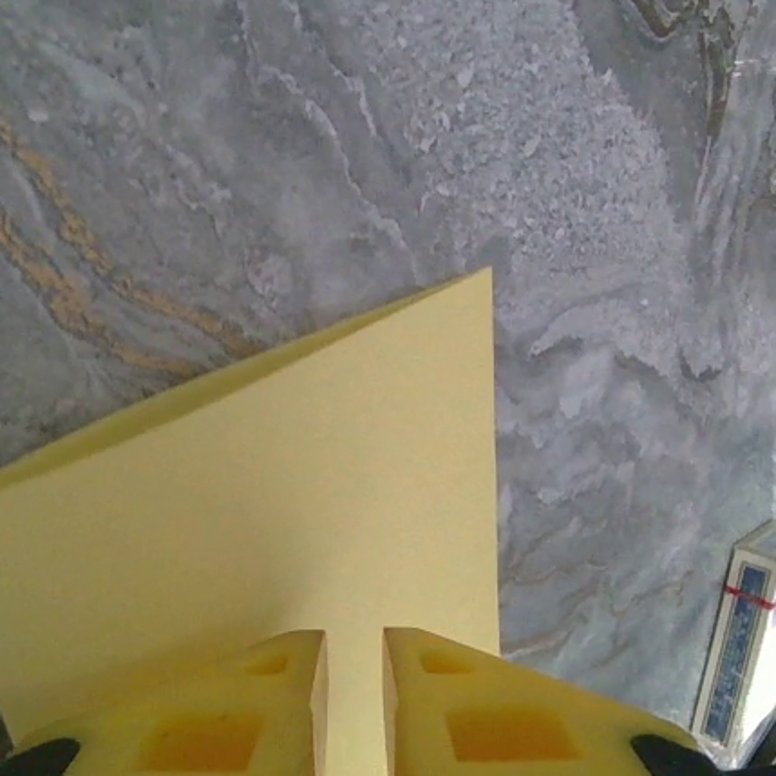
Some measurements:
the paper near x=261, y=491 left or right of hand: Left.
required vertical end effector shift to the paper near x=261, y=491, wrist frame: 1.8 centimeters up.
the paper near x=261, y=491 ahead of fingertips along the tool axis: 1.5 centimeters.
